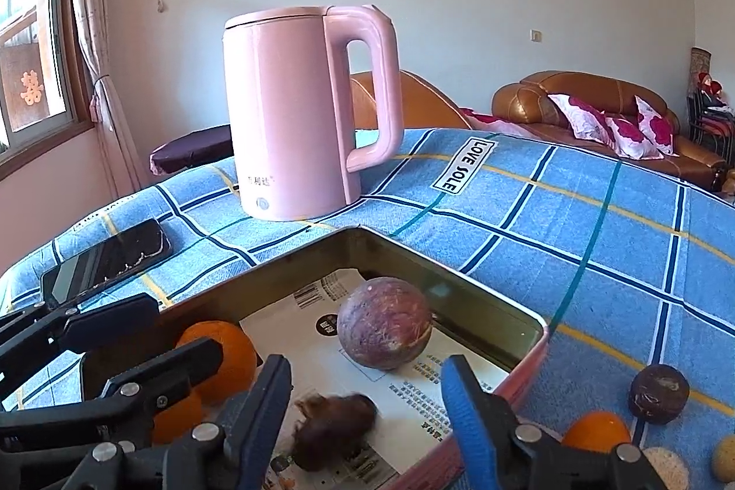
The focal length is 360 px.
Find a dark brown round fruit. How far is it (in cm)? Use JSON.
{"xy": [383, 322], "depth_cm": 16.8}
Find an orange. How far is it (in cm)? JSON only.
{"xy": [597, 430], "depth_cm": 11.6}
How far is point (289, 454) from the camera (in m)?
0.152
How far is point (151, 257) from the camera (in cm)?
30.7
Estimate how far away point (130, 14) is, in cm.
141.6
